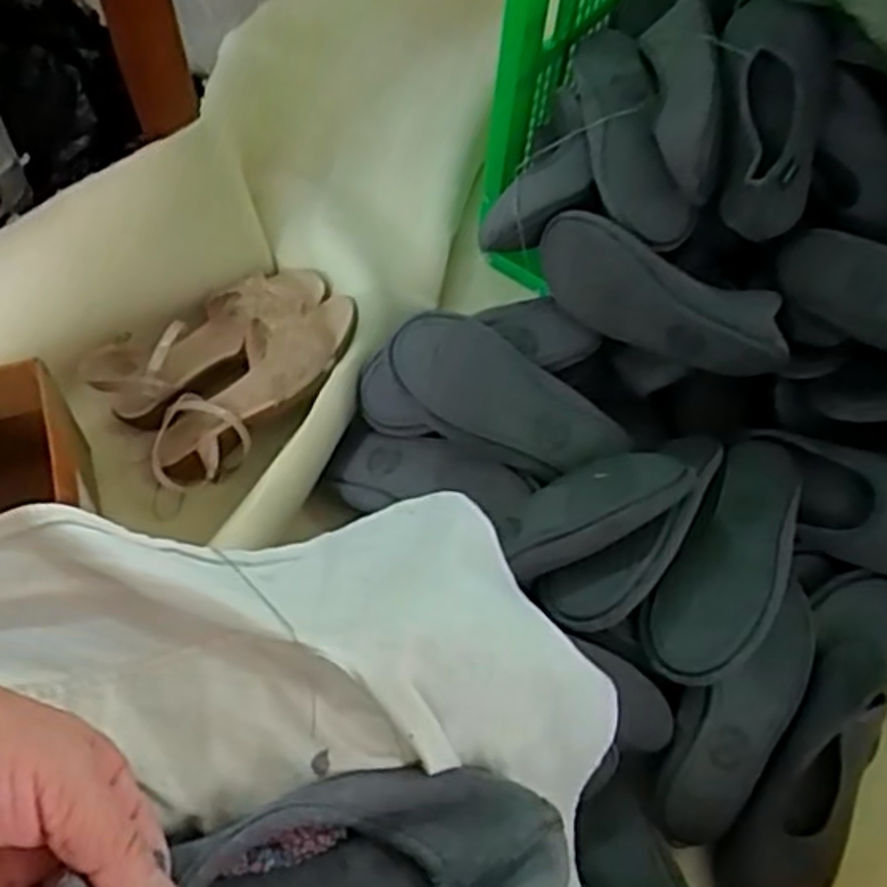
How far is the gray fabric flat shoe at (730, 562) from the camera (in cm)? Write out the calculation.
Edges: (791, 458), (670, 678)
Real size across the line of sight ~ 21.8 cm
Size in pixels = sqrt((791 - 670)**2 + (678 - 458)**2) = 251 px
Focal length ~ 910 px
Distance from the camera = focal length * real size / size in pixels = 910 * 21.8 / 251 = 79.0 cm
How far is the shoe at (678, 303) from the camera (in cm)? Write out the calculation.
Edges: (538, 247), (789, 357)
Real size across the line of sight ~ 24.9 cm
Size in pixels = sqrt((789 - 538)**2 + (357 - 247)**2) = 274 px
Distance from the camera = focal length * real size / size in pixels = 910 * 24.9 / 274 = 82.7 cm
